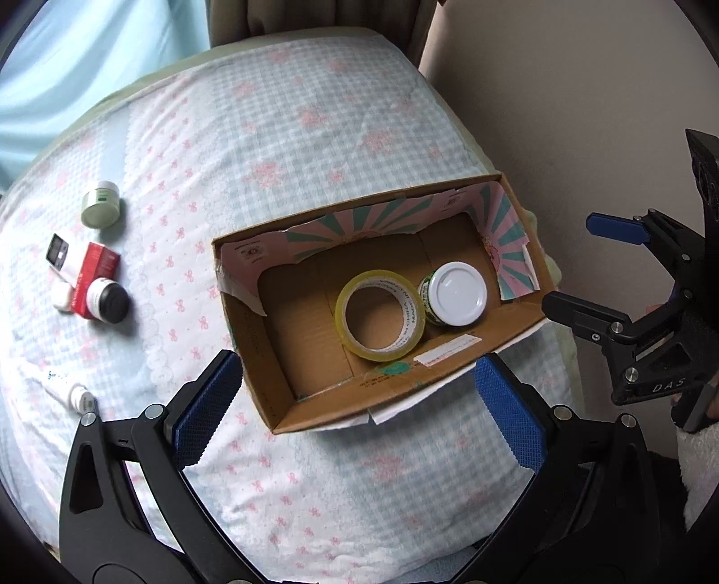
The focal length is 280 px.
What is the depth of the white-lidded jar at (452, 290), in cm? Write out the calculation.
True size ≈ 7.0 cm
Opposite edges: (443, 264), (465, 326)
Size in pixels = √((465 − 443)² + (326 − 264)²) = 66 px
Distance = focal length × true size ÷ size in pixels = 280 × 7.0 ÷ 66 = 29.7 cm
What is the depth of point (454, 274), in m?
0.288
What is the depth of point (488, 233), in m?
0.330
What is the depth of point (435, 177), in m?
0.377
